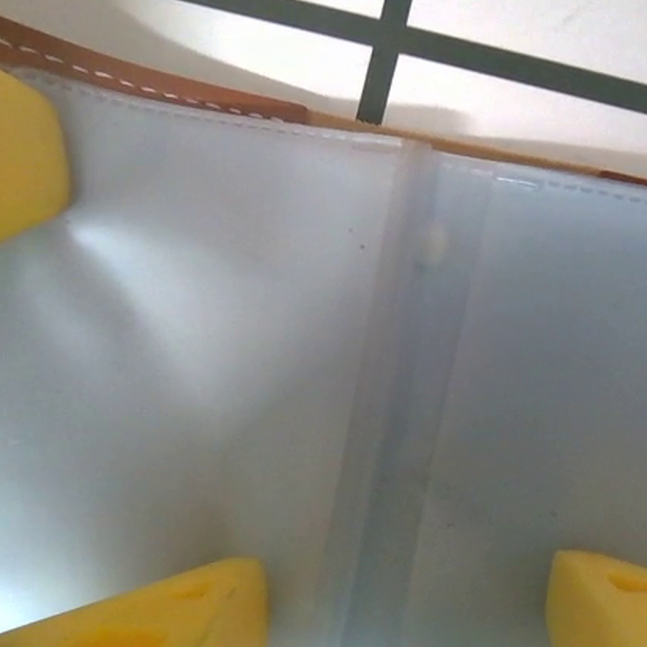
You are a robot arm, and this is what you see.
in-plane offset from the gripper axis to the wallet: Left 0.2 inches, up 1.3 inches.
